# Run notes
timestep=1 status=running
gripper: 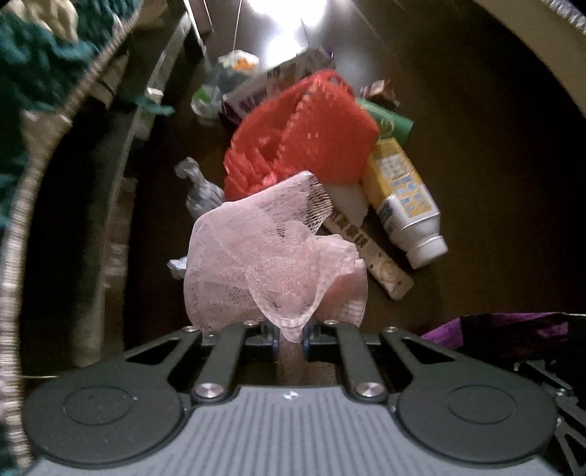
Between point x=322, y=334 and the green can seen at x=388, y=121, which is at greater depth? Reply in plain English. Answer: Of point x=322, y=334 and the green can seen at x=388, y=121, the one farther from the camera is the green can seen at x=388, y=121.
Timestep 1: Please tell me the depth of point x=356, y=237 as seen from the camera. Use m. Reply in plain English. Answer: The estimated depth of point x=356, y=237 from the camera is 0.239 metres.
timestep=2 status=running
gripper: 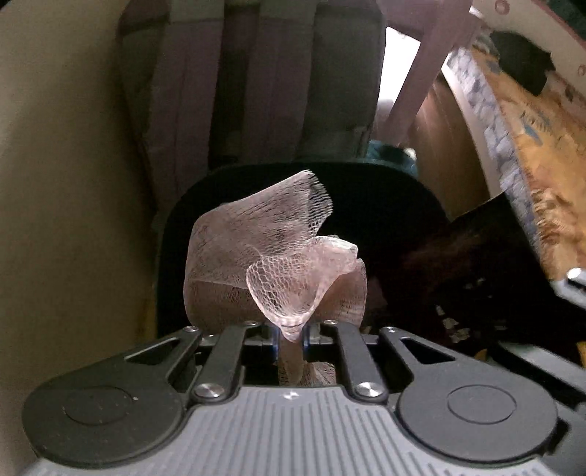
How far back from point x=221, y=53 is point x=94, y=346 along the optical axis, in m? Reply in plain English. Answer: With point x=221, y=53 set to zero depth, point x=94, y=346 sits at 0.072 metres.
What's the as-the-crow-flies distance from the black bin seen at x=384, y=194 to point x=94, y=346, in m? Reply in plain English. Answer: Measured in 3D, the distance from the black bin seen at x=384, y=194 to point x=94, y=346 is 0.390 metres.
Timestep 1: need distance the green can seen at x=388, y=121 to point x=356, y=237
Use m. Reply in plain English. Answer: The green can seen at x=388, y=121 and point x=356, y=237 are 0.136 metres apart.
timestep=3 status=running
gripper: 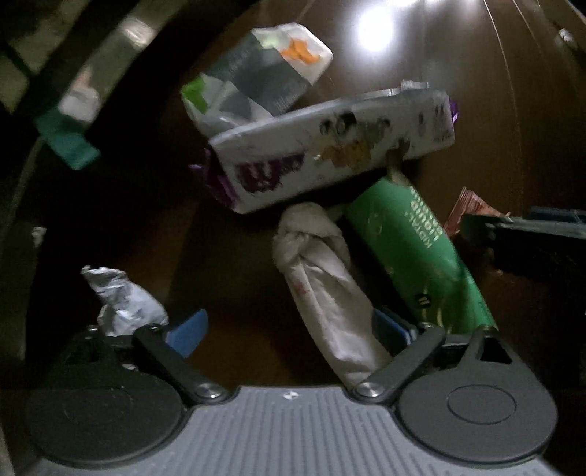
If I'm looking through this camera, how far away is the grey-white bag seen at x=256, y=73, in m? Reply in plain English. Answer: The distance between the camera and the grey-white bag seen at x=256, y=73 comes out to 0.162 metres.
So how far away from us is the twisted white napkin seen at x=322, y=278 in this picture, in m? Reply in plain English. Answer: The twisted white napkin seen at x=322, y=278 lies at roughly 0.135 metres from the camera.
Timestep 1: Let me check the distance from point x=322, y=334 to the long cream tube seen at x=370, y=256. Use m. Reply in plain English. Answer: Straight-line distance, point x=322, y=334 to the long cream tube seen at x=370, y=256: 0.149 metres.
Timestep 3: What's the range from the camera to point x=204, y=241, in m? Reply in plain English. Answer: Point x=204, y=241 is at a depth of 0.183 metres.
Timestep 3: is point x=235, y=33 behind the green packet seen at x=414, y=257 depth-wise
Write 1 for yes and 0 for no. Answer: 1
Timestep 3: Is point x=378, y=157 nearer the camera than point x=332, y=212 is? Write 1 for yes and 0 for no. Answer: 1
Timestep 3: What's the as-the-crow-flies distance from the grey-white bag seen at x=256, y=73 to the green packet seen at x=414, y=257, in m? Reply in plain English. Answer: The segment joining the grey-white bag seen at x=256, y=73 and the green packet seen at x=414, y=257 has a length of 0.157 metres.
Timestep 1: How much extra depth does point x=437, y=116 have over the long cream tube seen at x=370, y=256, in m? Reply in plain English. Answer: The difference in camera distance, point x=437, y=116 minus the long cream tube seen at x=370, y=256, is 0.089 metres.
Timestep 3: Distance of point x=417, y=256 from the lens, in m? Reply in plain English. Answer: Point x=417, y=256 lies at roughly 0.143 metres from the camera.
